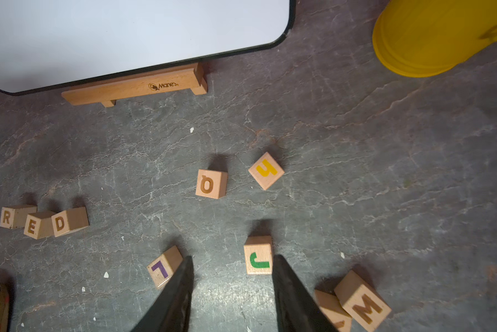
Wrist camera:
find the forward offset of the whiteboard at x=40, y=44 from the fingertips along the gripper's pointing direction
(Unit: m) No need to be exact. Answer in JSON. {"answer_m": 0.18}
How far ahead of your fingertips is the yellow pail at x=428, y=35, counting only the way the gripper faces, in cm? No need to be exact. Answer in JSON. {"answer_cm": 12}
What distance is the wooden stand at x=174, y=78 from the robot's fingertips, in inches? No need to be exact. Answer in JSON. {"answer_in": 7}
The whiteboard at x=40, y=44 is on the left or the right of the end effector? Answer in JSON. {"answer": "left"}
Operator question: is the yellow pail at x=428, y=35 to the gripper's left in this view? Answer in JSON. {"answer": false}
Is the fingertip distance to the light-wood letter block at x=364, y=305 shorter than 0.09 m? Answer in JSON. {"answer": false}
